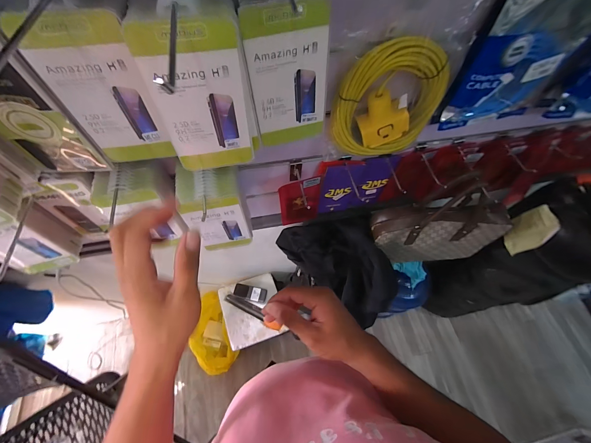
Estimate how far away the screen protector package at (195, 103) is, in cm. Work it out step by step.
Opposite edges: (176, 0), (206, 169)
Real size ≈ 18.0 cm
Apparent size = √((206 − 176)² + (169 − 0)²) = 172 px
Focal length ≈ 260 px
Depth = focal length × real size / apparent size = 260 × 18.0 / 172 = 27.2 cm
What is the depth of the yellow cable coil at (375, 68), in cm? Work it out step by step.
Opposite edges: (392, 39), (391, 153)
Real size ≈ 17.2 cm
Apparent size = √((392 − 391)² + (153 − 39)²) = 114 px
Depth = focal length × real size / apparent size = 260 × 17.2 / 114 = 39.2 cm
